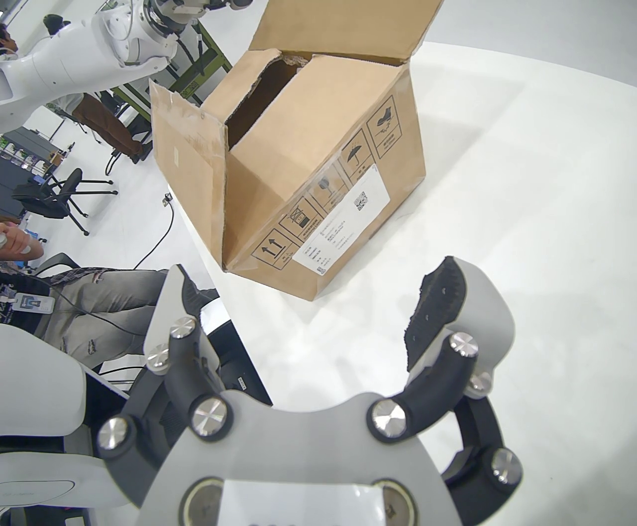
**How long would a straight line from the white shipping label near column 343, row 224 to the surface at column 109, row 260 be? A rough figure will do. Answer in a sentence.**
The estimated distance from the surface at column 109, row 260 to the white shipping label near column 343, row 224 is 2.43m.

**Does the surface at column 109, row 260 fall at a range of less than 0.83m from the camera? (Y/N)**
N

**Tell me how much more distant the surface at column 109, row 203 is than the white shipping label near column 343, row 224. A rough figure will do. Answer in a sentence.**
The surface at column 109, row 203 sits deeper in the scene than the white shipping label near column 343, row 224, by 2.17m.

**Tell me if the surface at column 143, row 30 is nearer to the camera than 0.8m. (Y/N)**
Y

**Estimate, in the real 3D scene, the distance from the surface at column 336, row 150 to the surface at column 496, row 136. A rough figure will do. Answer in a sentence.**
The segment joining the surface at column 336, row 150 and the surface at column 496, row 136 has a length of 0.25m.

